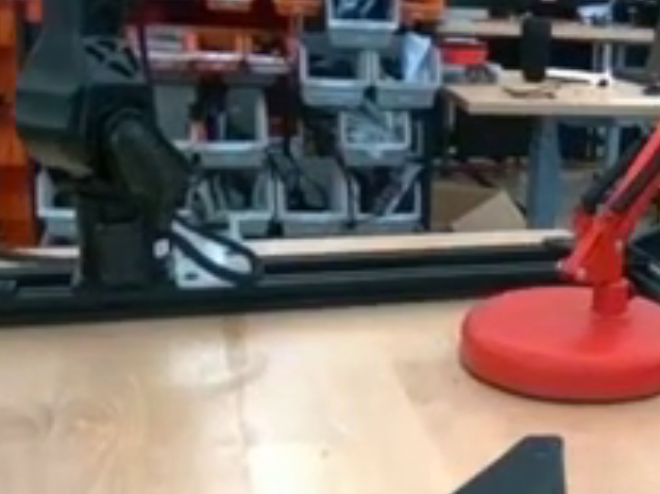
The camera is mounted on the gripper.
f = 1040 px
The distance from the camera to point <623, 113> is 2305 millimetres.
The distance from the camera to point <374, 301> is 752 millimetres.
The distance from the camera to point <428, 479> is 500 millimetres.
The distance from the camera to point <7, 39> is 2581 millimetres.
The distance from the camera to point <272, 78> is 2305 millimetres.
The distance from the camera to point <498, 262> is 788 millimetres.
